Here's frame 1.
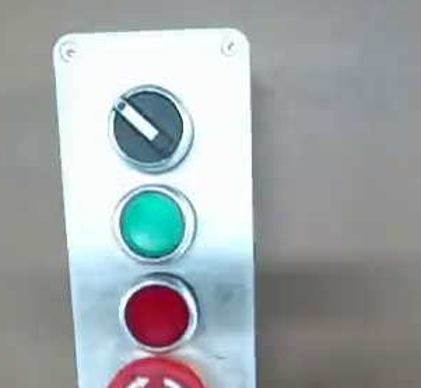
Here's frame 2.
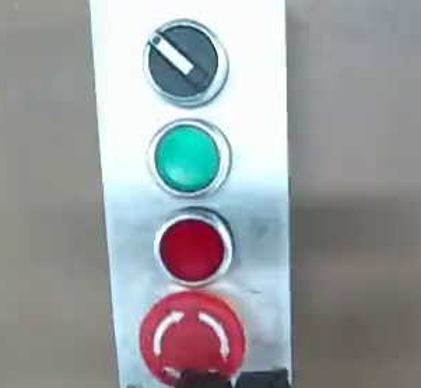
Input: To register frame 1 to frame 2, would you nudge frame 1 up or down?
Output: up
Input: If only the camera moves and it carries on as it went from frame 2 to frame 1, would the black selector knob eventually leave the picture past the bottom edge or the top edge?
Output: the bottom edge
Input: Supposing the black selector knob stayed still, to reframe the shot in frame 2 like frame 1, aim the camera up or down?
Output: up
